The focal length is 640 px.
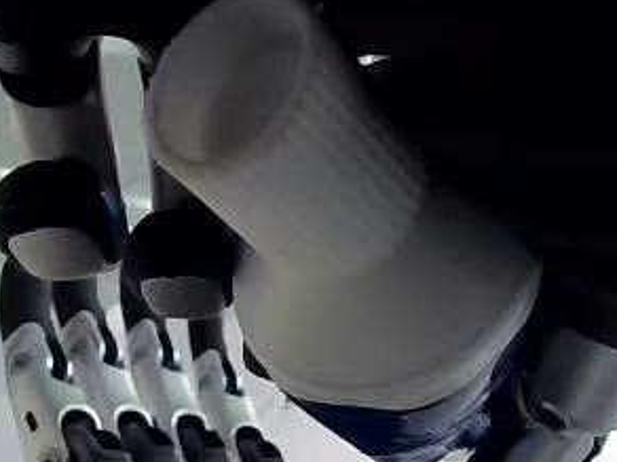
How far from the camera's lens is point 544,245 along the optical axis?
0.068 meters

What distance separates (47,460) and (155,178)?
67 millimetres

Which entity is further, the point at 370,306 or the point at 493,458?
the point at 493,458

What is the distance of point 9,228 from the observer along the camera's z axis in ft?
0.363

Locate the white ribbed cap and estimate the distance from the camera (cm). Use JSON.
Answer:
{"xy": [318, 180], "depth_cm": 6.6}

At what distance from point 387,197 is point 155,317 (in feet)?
0.348

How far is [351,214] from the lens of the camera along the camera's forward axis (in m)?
0.069

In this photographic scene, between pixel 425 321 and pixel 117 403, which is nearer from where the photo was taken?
pixel 425 321

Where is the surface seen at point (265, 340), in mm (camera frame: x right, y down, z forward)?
(-6, 15, 85)

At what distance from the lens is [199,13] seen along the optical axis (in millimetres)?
67

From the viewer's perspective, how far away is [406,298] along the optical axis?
0.239 feet

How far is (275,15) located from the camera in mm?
64

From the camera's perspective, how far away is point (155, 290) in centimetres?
10.8

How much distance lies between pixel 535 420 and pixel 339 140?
63 millimetres

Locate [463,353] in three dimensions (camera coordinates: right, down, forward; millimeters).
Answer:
(18, 14, 73)

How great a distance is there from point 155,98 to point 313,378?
3.8cm

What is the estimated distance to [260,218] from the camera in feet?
0.226

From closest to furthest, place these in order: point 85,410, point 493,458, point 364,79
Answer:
1. point 364,79
2. point 493,458
3. point 85,410
